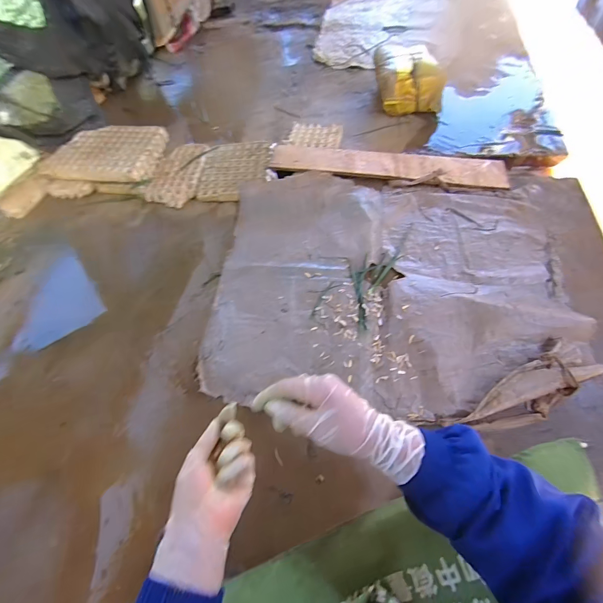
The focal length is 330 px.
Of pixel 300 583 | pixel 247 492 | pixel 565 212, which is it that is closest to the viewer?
pixel 247 492

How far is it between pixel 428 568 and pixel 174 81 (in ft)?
7.410

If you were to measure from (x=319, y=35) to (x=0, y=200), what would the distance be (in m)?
1.947

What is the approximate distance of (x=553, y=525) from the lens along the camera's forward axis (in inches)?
9.88

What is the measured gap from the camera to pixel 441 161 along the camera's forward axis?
4.176 ft

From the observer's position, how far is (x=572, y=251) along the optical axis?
104.4 cm

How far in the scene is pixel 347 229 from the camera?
114.8cm

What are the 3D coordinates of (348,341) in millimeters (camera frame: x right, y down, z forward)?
(134, 113, 924)

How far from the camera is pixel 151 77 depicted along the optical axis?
182.6 cm

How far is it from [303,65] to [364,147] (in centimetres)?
83.5

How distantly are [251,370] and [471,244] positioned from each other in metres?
0.849

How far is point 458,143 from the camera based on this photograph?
144.0 centimetres

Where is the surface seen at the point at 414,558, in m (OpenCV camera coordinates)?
(0.133, 0.304, 0.384)

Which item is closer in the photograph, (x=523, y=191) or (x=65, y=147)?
(x=523, y=191)

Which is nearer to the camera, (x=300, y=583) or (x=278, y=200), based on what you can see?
(x=300, y=583)

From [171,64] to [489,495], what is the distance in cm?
238.0

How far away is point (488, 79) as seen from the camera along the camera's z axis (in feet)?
5.338

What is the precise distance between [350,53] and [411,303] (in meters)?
1.704

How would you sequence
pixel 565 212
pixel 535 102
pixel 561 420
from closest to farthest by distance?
pixel 561 420
pixel 565 212
pixel 535 102

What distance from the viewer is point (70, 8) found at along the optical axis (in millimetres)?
1330

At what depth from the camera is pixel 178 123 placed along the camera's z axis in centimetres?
197.5

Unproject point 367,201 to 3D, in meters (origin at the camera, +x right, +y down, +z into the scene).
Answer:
(0.241, -0.365, 1.190)

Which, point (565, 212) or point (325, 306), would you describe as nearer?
point (325, 306)
